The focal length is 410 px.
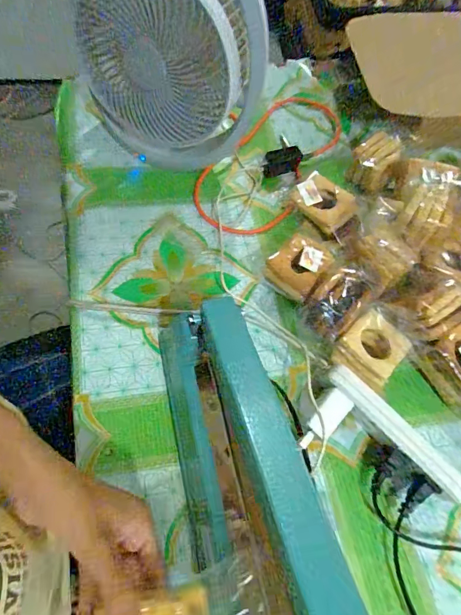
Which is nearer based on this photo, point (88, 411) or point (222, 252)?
point (88, 411)

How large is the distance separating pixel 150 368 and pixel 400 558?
0.937 feet

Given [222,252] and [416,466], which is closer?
[416,466]

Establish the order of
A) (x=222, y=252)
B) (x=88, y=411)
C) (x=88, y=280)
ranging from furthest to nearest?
1. (x=222, y=252)
2. (x=88, y=280)
3. (x=88, y=411)

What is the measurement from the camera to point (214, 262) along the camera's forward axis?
1.643ft

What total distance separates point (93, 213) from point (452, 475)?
1.499 feet

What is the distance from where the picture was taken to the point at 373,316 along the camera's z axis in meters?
0.459

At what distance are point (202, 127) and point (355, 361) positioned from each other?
11.91 inches

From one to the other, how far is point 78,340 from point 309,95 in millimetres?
516

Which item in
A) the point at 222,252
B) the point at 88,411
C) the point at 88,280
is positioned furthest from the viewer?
the point at 222,252

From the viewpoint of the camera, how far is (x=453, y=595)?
42.8cm

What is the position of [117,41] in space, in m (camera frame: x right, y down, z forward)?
(-0.126, -0.297, 0.404)

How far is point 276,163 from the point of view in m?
0.560

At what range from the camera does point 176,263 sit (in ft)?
1.592

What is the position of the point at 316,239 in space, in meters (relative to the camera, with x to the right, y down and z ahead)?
(0.106, -0.089, 0.521)

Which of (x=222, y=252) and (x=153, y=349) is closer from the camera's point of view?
(x=153, y=349)

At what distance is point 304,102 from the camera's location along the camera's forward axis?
62.8 cm

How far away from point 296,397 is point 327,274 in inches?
5.32

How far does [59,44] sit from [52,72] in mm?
65

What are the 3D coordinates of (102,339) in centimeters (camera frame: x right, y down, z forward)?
(-14.0, 3.3, 43.8)

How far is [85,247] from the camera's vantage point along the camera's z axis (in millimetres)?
462

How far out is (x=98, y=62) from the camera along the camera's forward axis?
1.444 feet

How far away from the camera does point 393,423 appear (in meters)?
0.429
